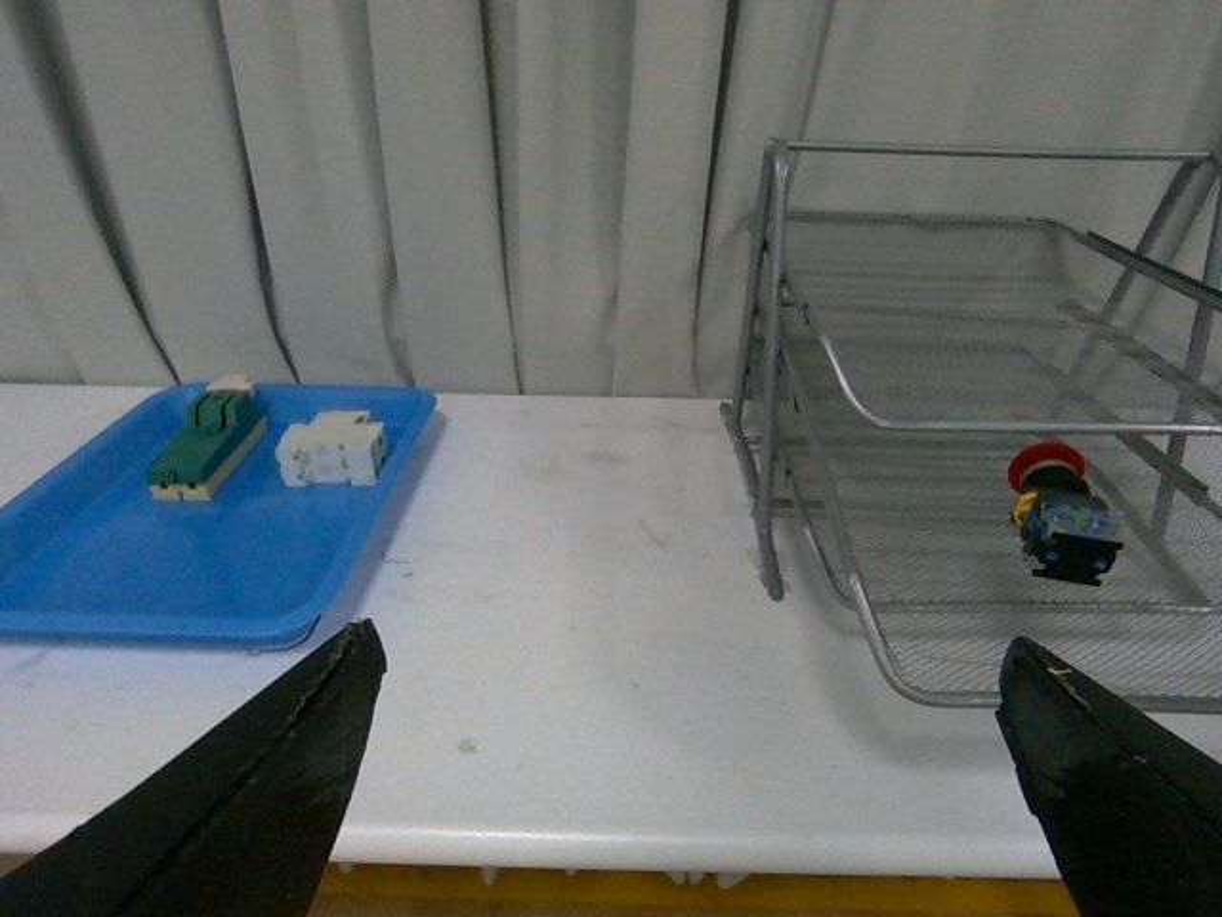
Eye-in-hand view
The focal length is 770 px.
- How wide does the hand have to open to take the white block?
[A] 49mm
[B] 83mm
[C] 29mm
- B
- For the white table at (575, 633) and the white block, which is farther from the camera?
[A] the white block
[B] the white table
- A
